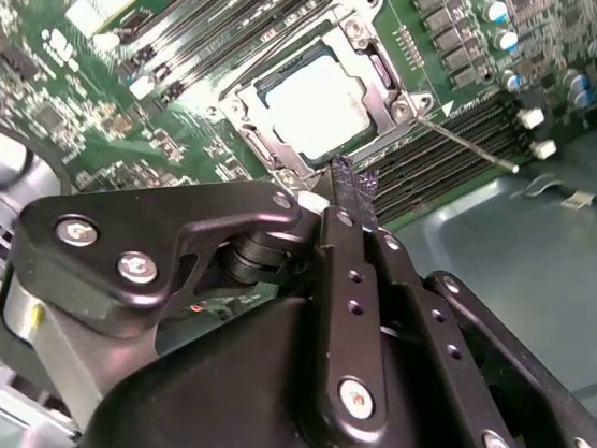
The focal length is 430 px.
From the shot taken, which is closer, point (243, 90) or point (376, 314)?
point (376, 314)

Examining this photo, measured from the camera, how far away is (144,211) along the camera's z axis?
0.085m

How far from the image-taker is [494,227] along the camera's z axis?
0.219 m

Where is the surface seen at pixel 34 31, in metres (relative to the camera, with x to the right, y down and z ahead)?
(-0.124, -0.091, 0.201)

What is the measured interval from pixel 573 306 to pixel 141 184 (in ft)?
0.725

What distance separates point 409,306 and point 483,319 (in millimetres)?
26

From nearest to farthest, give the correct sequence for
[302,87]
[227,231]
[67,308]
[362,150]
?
[67,308] < [227,231] < [302,87] < [362,150]

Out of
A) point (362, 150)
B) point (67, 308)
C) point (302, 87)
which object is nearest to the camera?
point (67, 308)

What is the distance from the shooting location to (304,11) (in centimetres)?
19.2

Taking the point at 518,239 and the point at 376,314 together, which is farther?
the point at 518,239

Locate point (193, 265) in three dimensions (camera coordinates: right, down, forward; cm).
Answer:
(-2.3, 0.9, 9.6)

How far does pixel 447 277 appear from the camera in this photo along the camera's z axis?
121mm

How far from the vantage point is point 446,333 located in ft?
0.286

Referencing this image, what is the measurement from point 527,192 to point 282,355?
0.196 m

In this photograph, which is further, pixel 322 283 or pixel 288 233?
pixel 288 233

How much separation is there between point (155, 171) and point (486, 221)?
0.604 feet

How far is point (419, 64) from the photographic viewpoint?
205 mm

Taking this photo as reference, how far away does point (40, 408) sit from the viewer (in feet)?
0.773

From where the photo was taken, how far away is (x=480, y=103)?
0.702 feet

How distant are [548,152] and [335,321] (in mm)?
187

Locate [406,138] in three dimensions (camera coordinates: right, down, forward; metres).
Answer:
(0.058, -0.046, 0.226)

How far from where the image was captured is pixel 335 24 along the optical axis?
0.193 metres

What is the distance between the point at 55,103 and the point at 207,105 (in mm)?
79
